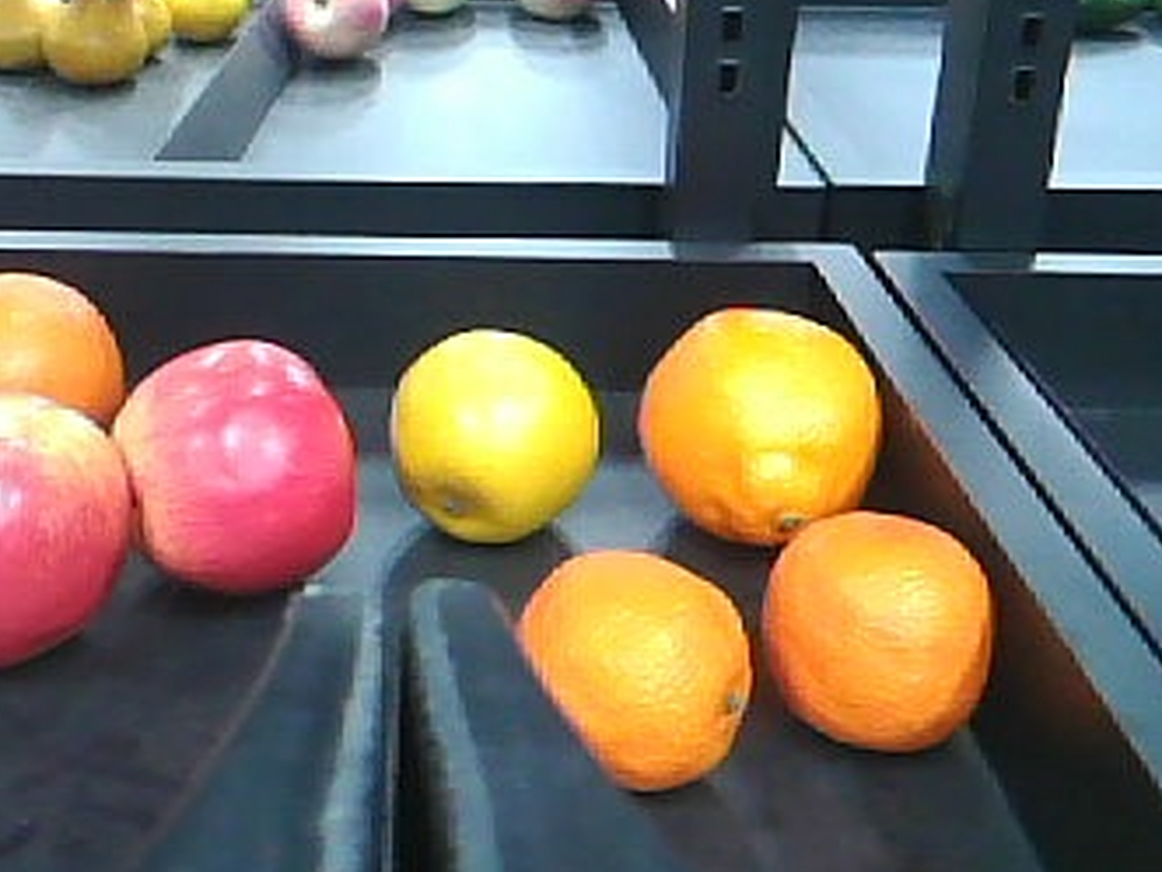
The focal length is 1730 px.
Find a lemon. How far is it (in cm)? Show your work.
Pixel: (498, 428)
Opposite edges: (493, 330), (493, 541)
Size in the image = 541 - 330 = 211 px
True size ~ 8.2 cm
Depth = focal length * true size / size in the image = 1730 * 8.2 / 211 = 67.2 cm
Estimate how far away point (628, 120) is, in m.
1.23
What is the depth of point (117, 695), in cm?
59.4
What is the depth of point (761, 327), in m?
0.69
